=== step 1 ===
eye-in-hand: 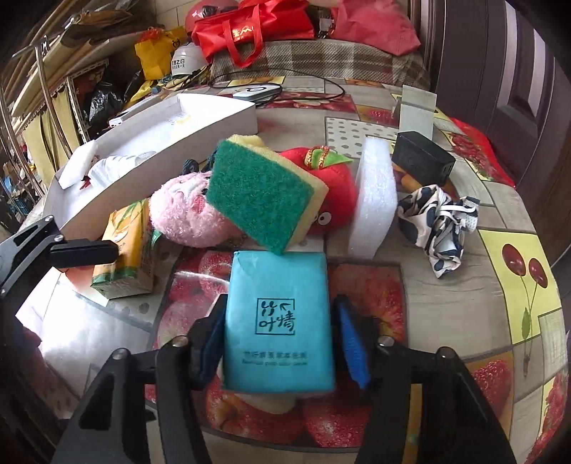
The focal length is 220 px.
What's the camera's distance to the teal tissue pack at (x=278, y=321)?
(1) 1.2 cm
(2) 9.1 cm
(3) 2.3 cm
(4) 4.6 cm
2
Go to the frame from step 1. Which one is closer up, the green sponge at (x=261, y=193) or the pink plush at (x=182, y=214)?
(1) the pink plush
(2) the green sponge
2
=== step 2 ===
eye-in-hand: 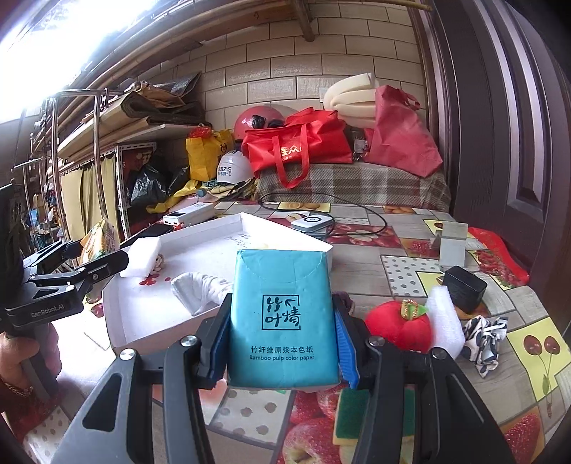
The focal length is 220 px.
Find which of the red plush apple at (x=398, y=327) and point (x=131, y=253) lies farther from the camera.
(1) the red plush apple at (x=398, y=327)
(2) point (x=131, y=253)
2
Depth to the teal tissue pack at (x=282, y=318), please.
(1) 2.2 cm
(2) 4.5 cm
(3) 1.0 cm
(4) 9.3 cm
4
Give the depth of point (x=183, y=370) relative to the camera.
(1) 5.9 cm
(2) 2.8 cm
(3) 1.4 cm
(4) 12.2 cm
1
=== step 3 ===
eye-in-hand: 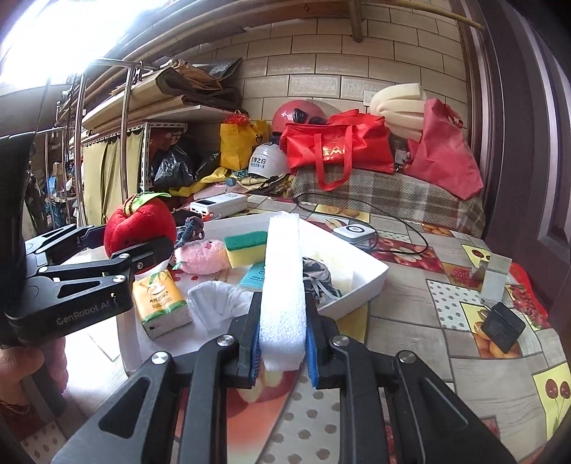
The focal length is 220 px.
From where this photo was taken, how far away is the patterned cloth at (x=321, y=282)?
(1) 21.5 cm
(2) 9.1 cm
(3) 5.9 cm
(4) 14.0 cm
1
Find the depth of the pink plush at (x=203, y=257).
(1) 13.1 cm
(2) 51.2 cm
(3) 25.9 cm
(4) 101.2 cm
3
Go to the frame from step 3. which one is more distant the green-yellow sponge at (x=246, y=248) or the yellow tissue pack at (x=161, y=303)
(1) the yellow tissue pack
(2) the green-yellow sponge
2
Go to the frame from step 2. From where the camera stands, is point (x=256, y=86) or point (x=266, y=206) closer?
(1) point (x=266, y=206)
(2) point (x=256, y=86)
1
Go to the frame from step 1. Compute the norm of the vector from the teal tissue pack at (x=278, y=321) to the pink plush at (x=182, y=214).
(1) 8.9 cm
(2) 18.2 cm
1
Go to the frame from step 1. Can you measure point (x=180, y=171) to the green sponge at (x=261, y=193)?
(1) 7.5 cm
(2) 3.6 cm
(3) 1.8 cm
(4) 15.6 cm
4
